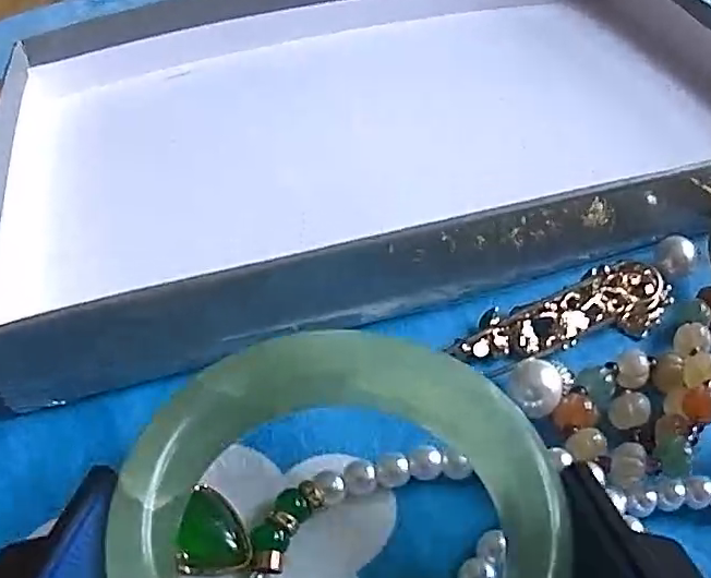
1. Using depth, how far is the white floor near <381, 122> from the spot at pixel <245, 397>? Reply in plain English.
Looks like 5.8 in.
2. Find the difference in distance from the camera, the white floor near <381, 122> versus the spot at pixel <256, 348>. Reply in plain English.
The white floor near <381, 122> is 4.6 in farther back.
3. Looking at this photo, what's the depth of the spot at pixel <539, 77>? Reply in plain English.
Around 10.1 in.
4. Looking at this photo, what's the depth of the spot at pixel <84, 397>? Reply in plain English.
Maybe 6.3 in.
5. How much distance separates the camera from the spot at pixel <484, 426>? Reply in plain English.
I'd estimate 4.4 in.
